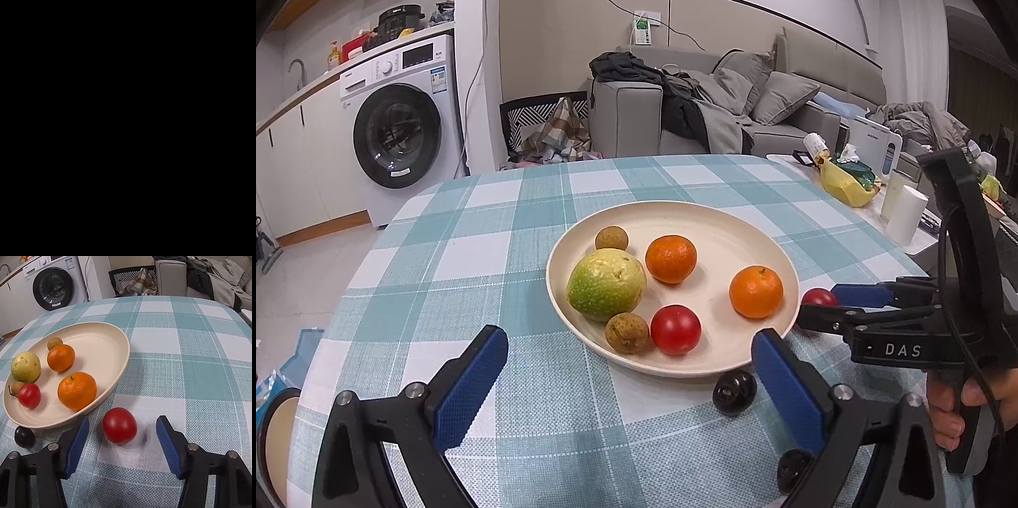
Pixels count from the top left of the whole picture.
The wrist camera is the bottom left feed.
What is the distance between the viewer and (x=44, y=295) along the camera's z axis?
1067 mm

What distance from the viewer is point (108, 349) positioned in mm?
202

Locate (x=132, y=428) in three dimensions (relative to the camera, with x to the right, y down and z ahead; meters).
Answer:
(0.006, 0.036, 0.109)

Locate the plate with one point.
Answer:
(115, 371)

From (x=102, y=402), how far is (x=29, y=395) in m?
0.091

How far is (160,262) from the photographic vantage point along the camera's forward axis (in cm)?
66.1

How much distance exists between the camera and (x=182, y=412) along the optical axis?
13.3 cm

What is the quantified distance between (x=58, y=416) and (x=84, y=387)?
5.1 cm

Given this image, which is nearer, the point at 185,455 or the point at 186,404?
the point at 185,455

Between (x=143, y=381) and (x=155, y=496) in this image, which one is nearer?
(x=155, y=496)

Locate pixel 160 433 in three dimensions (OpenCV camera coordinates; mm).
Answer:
(26, 39, 104)

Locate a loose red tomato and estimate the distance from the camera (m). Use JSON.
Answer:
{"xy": [119, 425], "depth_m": 0.107}

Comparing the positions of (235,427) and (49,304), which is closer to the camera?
(235,427)

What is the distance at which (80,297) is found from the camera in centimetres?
109.5

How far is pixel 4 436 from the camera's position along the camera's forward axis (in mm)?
137

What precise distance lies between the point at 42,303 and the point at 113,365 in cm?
142.2

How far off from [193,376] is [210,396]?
33mm

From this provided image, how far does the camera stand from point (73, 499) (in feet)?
0.294

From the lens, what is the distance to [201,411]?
129 mm
